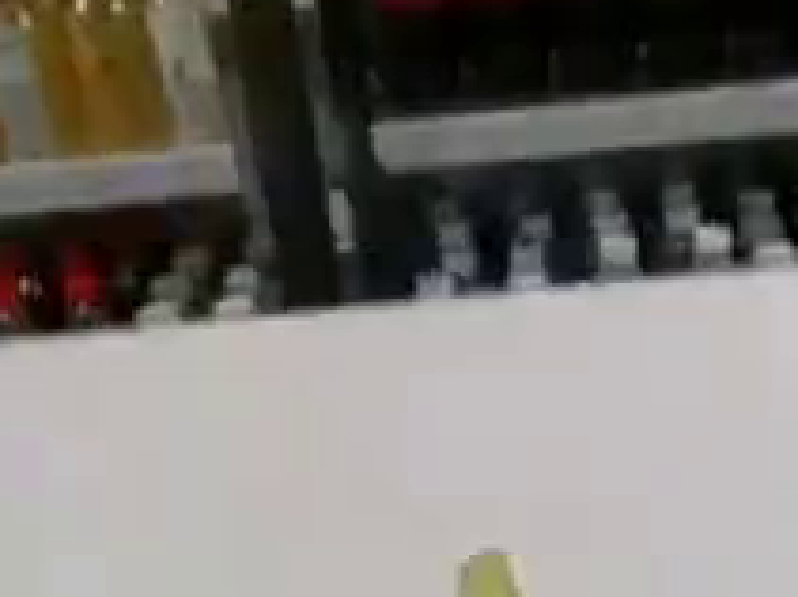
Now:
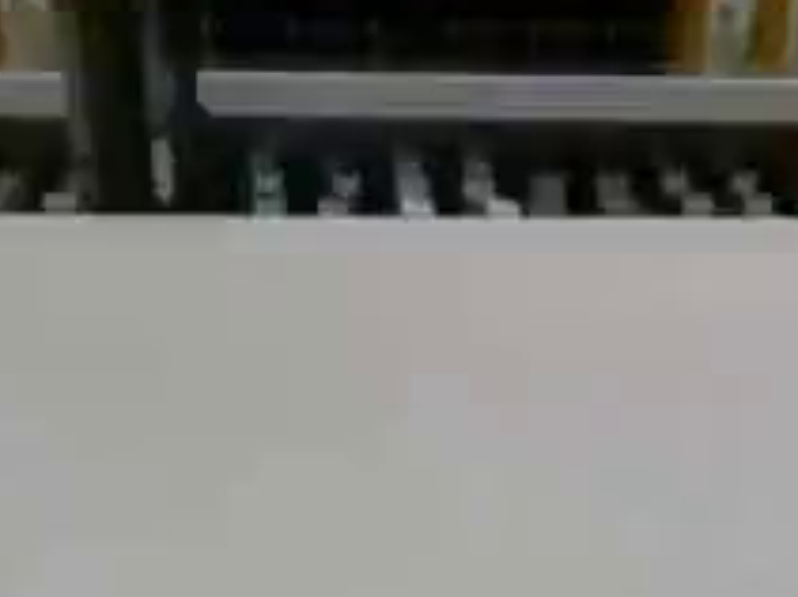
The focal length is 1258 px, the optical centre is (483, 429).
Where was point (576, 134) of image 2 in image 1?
[784, 143]
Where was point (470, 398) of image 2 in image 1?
[731, 520]
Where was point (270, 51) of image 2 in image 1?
[445, 97]
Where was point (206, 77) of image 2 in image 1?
[380, 132]
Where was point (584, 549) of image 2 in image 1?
out of view
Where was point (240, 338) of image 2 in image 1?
[440, 458]
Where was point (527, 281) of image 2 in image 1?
[777, 350]
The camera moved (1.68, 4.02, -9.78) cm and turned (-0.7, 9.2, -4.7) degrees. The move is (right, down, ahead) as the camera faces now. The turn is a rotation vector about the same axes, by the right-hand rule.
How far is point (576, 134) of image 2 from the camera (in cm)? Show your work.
Match in image 1: (784, 143)
Lens distortion: small
Corrected for the turn = (784, 143) rotated by (0.7, -9.2, 4.7) degrees = (600, 151)
Shift in x = 600 − 576 = 24 px
Pixels from centre = 600 − 483 = 117 px
Depth = (focal length × move right − pixels from centre × move ahead) / shift = (1258 × 1.68 − 117 × (-9.78)) / 24 = (2113.44 − (-1144.26)) / 24 = 3257.7 / 24 = 135.7 cm
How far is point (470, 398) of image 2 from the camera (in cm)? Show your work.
Match in image 1: (731, 520)
Lens distortion: small
Corrected for the turn = (731, 520) rotated by (0.7, -9.2, 4.7) degrees = (519, 515)
Shift in y = 515 − 398 = 117 px
Pixels from centre = 515 − 429 = 86 px
Depth = (focal length × move down − pixels from centre × move ahead) / shift = (1258 × 4.02 − 86 × (-9.78)) / 117 = (5057.16 − (-841.08)) / 117 = 5898.24 / 117 = 50.4 cm
